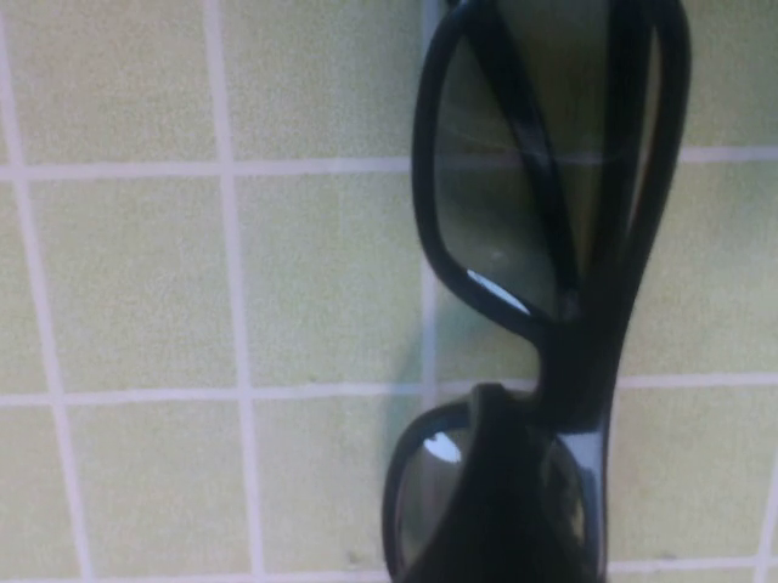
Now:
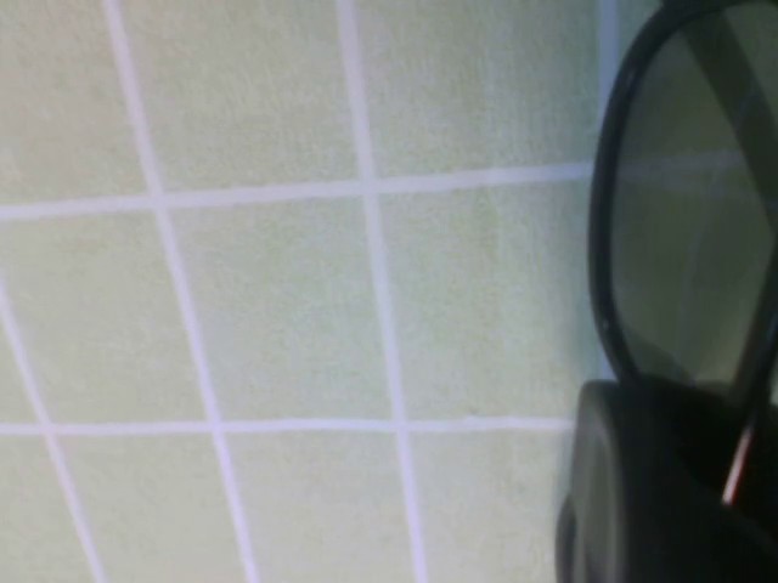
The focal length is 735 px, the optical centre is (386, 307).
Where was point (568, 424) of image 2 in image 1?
[394, 389]
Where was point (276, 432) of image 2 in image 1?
[122, 405]
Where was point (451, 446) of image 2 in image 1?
[292, 412]
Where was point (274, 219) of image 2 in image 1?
[133, 193]
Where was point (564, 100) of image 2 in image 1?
[394, 105]
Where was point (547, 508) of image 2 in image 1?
[375, 467]
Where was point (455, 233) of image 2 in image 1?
[301, 214]
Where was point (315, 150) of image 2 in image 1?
[177, 131]
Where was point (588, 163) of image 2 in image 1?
[413, 159]
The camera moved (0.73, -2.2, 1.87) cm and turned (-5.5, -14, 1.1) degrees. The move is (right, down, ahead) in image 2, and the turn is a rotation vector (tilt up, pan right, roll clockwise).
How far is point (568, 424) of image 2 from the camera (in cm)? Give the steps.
In image 1: (394, 389)
Lens distortion: small
With the camera's turn undone = (394, 389) rotated by (5.5, 14, -1.1) degrees = (578, 317)
Disparity in y = 317 - 424 = -107 px
Pixels from centre = 317 - 307 = 10 px
Depth = (focal length × move down - pixels from centre × move ahead) / disparity = (735 × (-2.2) - 10 × 1.87) / (-107) = (-1617 - 18.7) / (-107) = -1635.7 / (-107) = 15.3 cm
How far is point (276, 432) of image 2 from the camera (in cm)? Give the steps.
In image 1: (122, 405)
Lens distortion: small
With the camera's turn undone = (122, 405) rotated by (5.5, 14, -1.1) degrees = (314, 333)
Disparity in y = 333 - 432 = -99 px
Pixels from centre = 333 - 307 = 26 px
Depth = (focal length × move down - pixels from centre × move ahead) / disparity = (735 × (-2.2) - 26 × 1.87) / (-99) = (-1617 - 48.62) / (-99) = -1665.62 / (-99) = 16.8 cm
